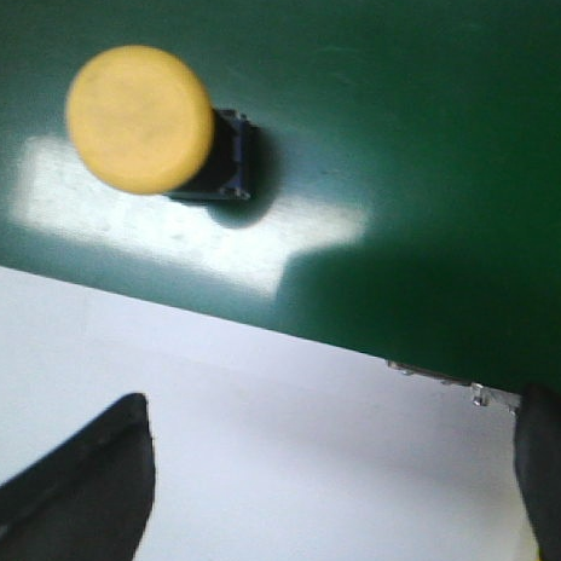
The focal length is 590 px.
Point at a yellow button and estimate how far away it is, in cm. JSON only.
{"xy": [140, 122], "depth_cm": 15.2}
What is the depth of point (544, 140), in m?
0.23
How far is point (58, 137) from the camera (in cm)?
22.7
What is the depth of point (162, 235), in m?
0.23
